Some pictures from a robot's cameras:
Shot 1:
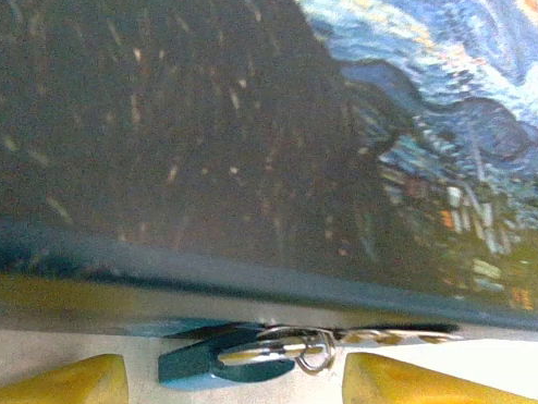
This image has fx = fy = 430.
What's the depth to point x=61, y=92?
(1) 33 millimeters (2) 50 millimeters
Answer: (1) 33 millimeters
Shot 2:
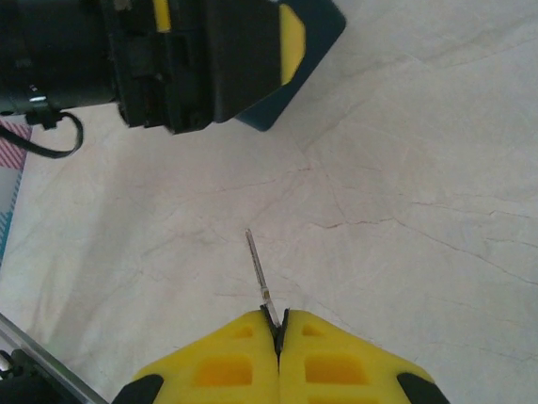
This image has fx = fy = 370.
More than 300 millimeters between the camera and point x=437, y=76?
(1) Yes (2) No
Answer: (2) No
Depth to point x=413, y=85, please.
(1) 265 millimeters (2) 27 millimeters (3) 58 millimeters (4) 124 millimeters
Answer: (1) 265 millimeters
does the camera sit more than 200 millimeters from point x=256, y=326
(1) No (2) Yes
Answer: (1) No
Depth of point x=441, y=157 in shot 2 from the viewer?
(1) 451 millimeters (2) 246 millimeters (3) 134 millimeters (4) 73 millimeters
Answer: (2) 246 millimeters
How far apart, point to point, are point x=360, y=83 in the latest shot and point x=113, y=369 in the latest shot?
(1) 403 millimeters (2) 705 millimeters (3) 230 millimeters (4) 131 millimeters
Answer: (1) 403 millimeters
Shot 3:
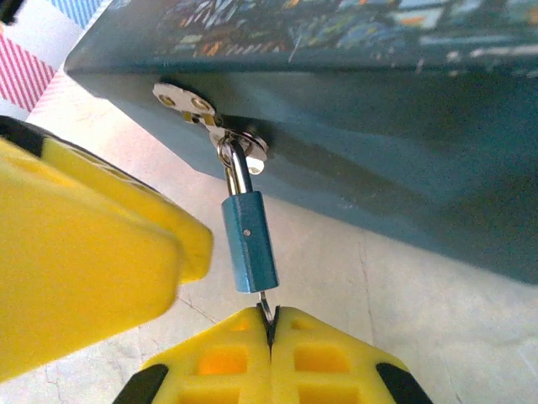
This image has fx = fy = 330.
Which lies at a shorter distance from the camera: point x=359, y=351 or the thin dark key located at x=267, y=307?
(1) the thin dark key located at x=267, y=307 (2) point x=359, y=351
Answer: (2) point x=359, y=351
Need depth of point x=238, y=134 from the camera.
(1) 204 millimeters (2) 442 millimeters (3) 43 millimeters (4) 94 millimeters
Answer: (4) 94 millimeters
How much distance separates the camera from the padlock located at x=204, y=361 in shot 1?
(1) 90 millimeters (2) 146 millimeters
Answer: (1) 90 millimeters
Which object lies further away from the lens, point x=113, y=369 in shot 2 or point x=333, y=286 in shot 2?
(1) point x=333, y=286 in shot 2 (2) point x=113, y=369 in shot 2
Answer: (2) point x=113, y=369 in shot 2
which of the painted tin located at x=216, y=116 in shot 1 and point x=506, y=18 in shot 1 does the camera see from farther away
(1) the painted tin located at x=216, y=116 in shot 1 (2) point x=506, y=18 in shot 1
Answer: (2) point x=506, y=18 in shot 1
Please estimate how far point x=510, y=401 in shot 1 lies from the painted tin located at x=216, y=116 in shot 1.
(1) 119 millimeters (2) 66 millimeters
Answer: (2) 66 millimeters
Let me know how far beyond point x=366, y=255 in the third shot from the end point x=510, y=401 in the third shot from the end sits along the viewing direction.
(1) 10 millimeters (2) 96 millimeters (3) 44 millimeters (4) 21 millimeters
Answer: (4) 21 millimeters
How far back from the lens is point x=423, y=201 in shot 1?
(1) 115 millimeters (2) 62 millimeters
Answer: (2) 62 millimeters
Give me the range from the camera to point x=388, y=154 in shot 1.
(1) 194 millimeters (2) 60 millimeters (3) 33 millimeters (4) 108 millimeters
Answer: (2) 60 millimeters
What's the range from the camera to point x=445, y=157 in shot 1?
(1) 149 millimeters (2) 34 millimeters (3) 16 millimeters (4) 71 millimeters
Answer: (4) 71 millimeters
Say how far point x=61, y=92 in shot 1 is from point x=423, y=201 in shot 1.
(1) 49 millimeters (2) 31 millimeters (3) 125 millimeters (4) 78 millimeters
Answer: (1) 49 millimeters
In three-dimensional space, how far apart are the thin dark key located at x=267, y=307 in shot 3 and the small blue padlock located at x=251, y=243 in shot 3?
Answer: 19 millimeters
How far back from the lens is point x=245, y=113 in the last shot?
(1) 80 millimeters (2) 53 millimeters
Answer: (1) 80 millimeters
